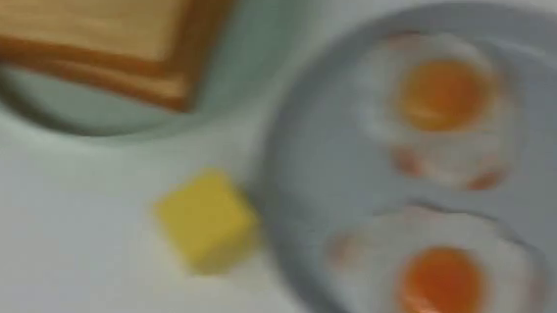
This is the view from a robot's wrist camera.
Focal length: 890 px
**Question:** Not the length, the width: how wide is the yellow cube? Roughly is fine.
**Answer:** ~37 mm

**Question:** What is the depth value of the yellow cube? Roughly is fine.
**Answer:** ~389 mm

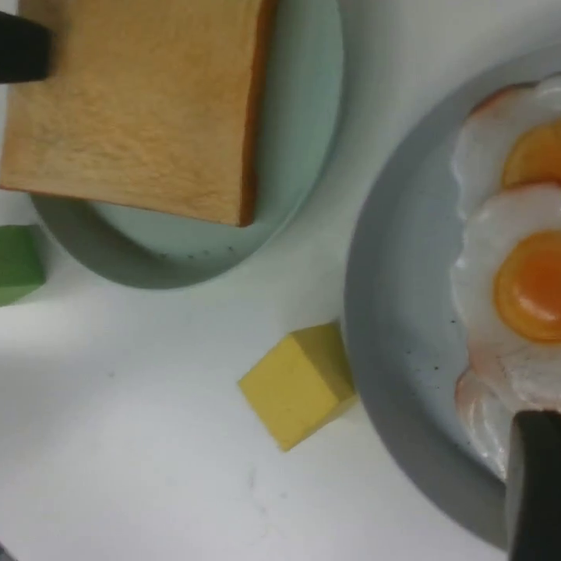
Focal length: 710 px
**Question:** What is the depth value of the yellow cube? Roughly is fine.
**Answer:** ~277 mm

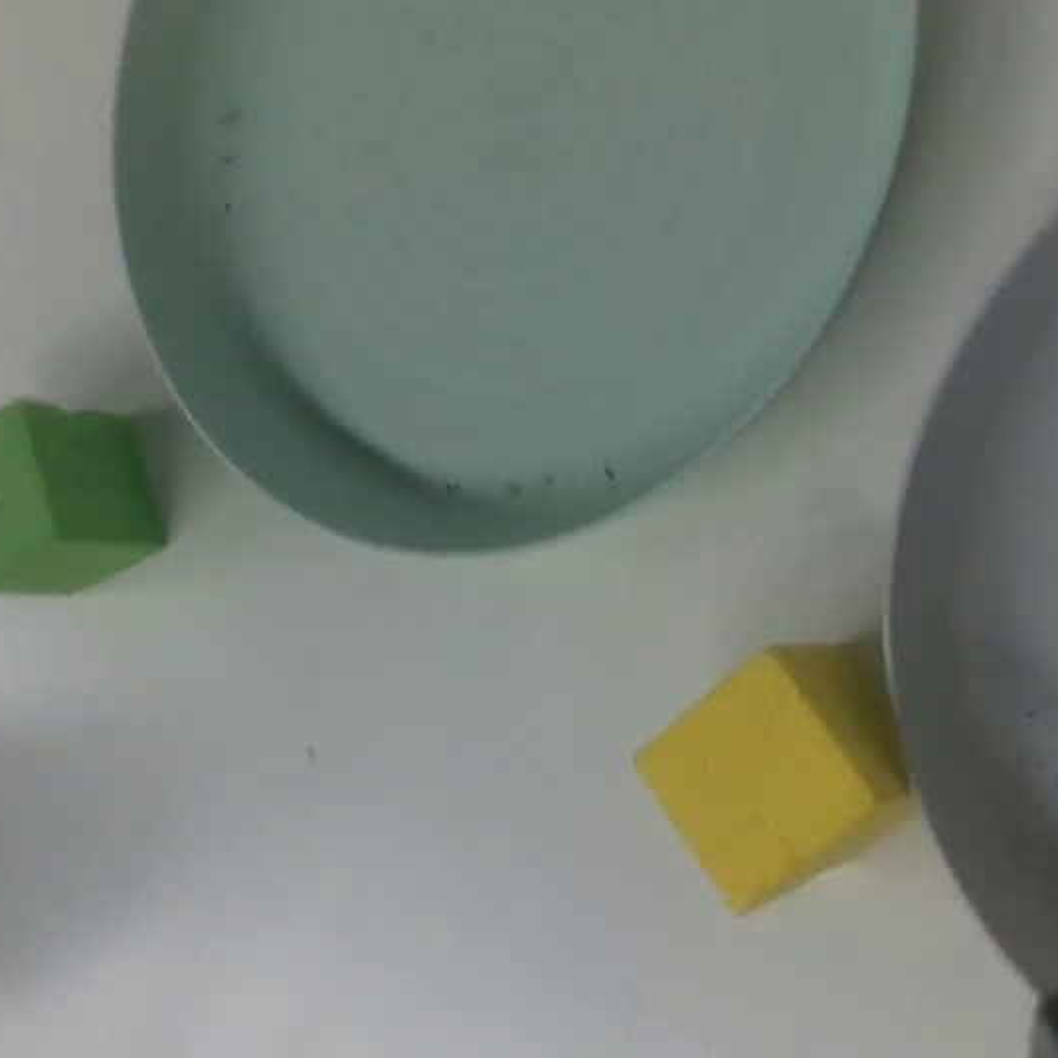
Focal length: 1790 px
**Question:** What is the depth value of the yellow cube @ [774, 768]? Roughly is fine.
**Answer:** ~310 mm

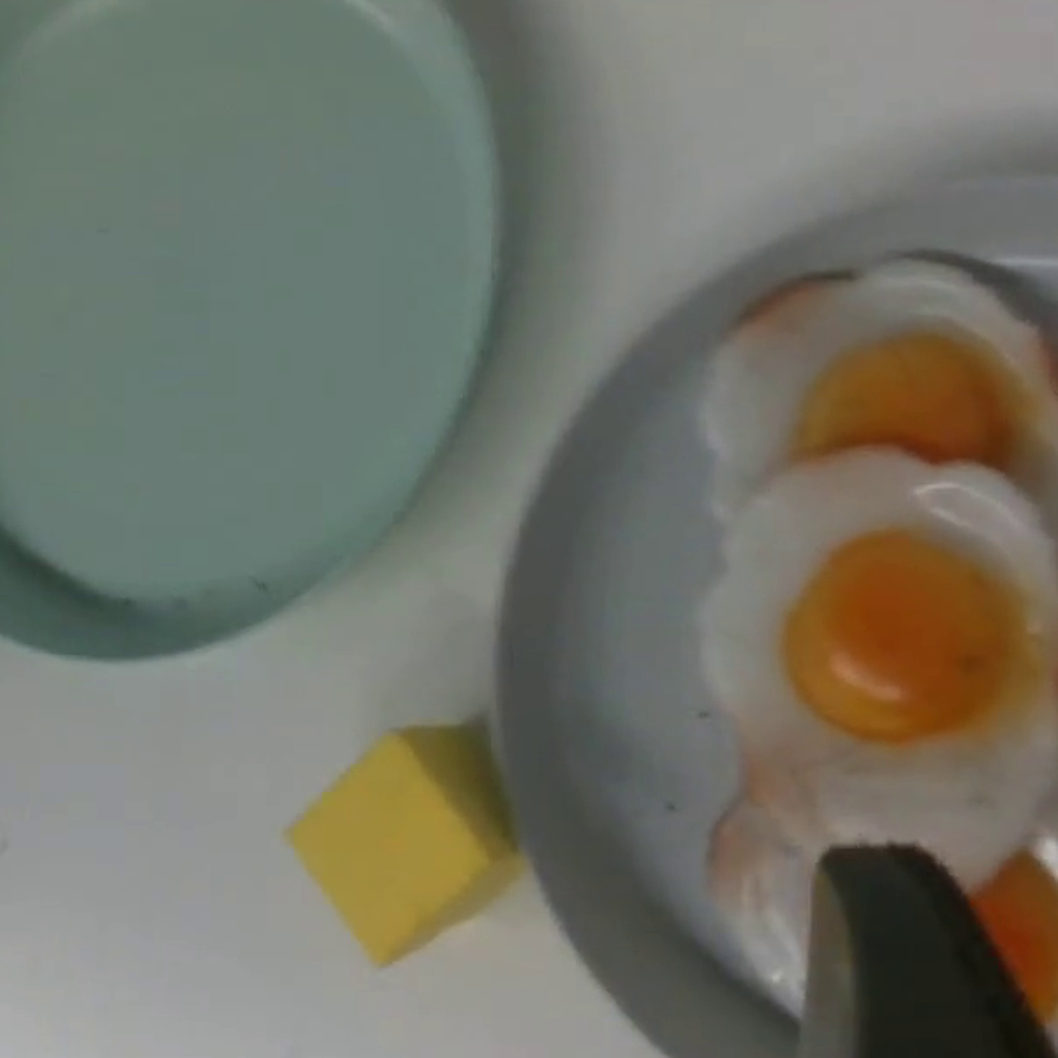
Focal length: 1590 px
**Question:** What is the depth value of the yellow cube? Roughly is fine.
**Answer:** ~323 mm

